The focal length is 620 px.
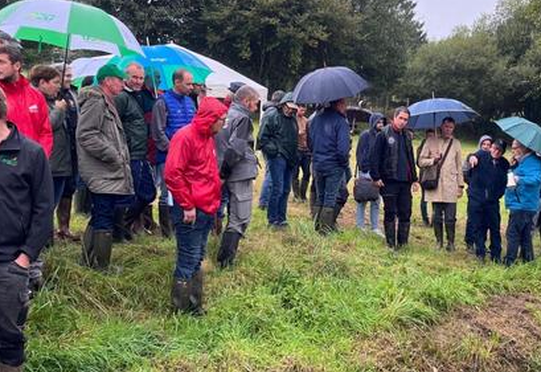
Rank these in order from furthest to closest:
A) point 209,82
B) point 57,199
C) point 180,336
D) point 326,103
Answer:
point 209,82 → point 326,103 → point 57,199 → point 180,336

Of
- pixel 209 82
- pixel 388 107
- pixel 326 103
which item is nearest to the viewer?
pixel 326 103

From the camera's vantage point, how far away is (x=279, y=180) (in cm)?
872

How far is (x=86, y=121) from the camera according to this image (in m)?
6.09

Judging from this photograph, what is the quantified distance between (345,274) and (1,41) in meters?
4.16

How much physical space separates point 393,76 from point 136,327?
127ft

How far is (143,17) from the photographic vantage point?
1315 inches

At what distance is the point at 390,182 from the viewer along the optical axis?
8504mm

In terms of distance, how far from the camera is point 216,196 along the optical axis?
19.1 ft

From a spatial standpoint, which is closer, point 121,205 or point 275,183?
point 121,205

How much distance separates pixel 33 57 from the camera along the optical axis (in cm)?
2838

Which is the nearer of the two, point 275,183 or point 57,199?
point 57,199

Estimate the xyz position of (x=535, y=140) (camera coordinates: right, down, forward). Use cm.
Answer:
(352, -60, 790)

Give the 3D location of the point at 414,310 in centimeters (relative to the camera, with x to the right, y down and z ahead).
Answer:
(148, 127, 617)

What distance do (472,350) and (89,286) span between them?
366cm

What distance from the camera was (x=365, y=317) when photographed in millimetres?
6035

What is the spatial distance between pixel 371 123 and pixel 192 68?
308 cm

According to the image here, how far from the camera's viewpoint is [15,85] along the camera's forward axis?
200 inches

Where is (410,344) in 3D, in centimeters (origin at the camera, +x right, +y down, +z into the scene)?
(132, 149, 567)

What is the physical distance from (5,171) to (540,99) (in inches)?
1519

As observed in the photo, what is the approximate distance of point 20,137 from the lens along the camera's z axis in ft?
13.3

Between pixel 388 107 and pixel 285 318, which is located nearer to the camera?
pixel 285 318

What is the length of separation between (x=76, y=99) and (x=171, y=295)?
2338 mm
